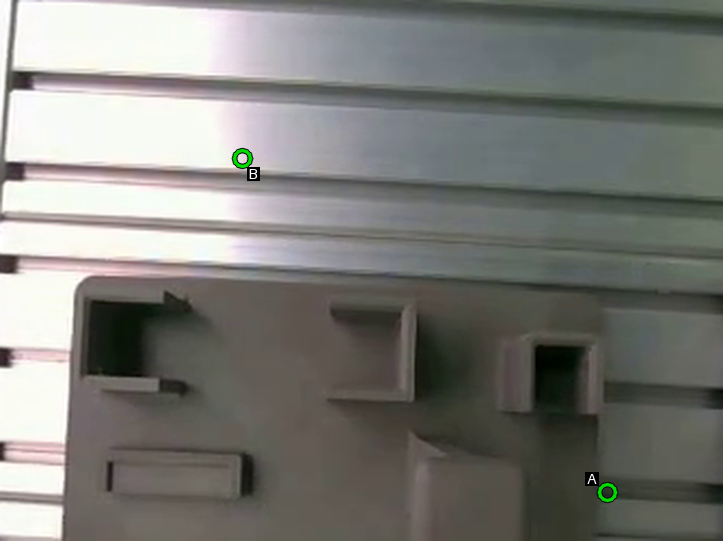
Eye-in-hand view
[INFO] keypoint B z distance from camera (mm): 370
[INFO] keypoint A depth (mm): 349
